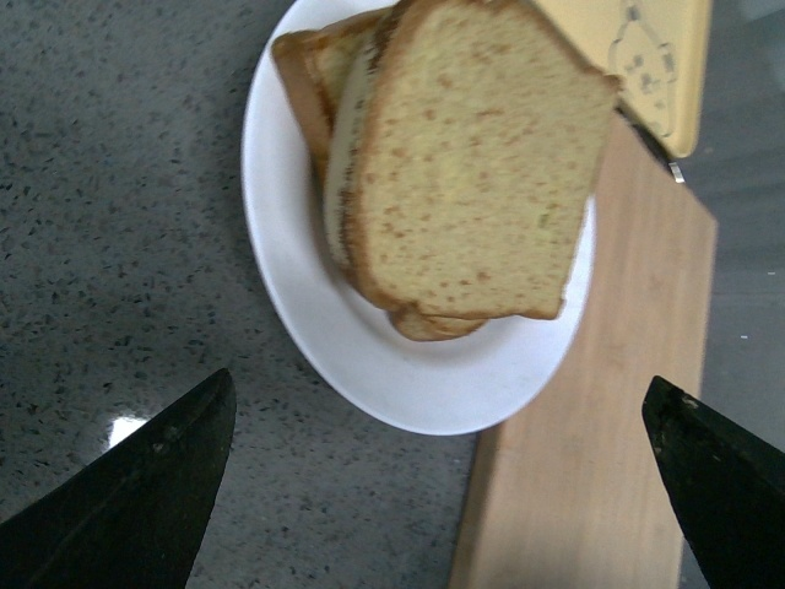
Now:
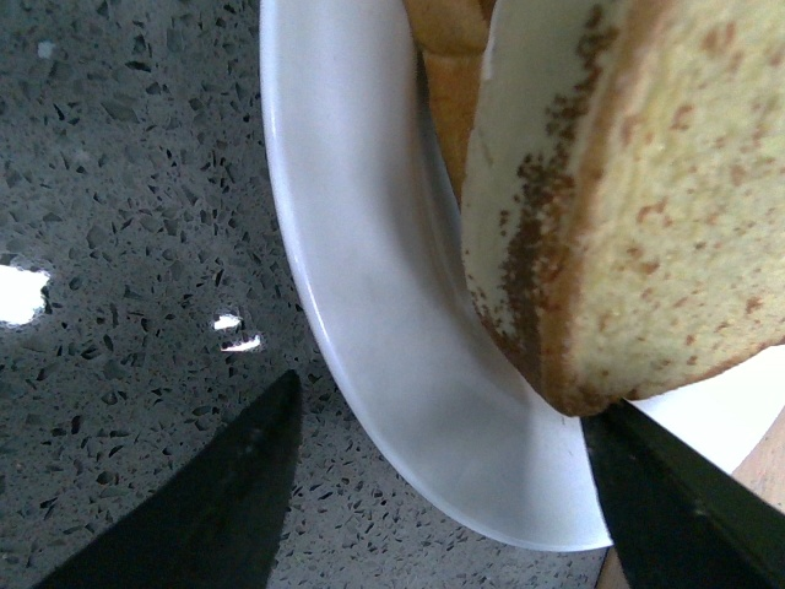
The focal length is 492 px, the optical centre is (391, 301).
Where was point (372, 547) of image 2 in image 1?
[293, 448]
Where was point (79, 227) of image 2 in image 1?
[142, 233]
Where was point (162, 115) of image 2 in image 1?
[185, 184]
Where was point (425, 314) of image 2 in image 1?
[316, 281]
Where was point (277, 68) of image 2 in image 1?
[248, 161]
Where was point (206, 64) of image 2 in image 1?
[207, 162]
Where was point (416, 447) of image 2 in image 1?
[312, 340]
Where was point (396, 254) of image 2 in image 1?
[301, 247]
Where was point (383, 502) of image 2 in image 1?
[300, 419]
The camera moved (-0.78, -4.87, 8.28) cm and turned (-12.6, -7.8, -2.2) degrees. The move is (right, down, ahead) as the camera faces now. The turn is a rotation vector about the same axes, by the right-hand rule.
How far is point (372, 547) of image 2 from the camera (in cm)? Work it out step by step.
Match in image 1: (293, 448)
Lens distortion: small
Corrected for the turn = (293, 448) rotated by (12.6, 7.8, 2.2) degrees = (361, 332)
Parallax in y = 332 - 547 = -215 px
Pixels from centre = 332 - 301 = 31 px
Depth = (focal length * move down - pixels from centre * move ahead) / parallax = (492 * (-4.87) - 31 * 8.28) / (-215) = (-2396.04 - 256.68) / (-215) = -2652.72 / (-215) = 12.3 cm
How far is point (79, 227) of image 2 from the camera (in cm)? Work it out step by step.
Match in image 1: (142, 233)
Lens distortion: small
Corrected for the turn = (142, 233) rotated by (12.6, 7.8, 2.2) degrees = (215, 116)
Parallax in x = 215 - 79 = 136 px
Pixels from centre = 215 - 391 = -176 px
Depth = (focal length * move right - pixels from centre * move ahead) / parallax = (492 * (-0.78) - (-176) * 8.28) / 136 = (-383.76 - (-1457.28)) / 136 = 1073.52 / 136 = 7.9 cm
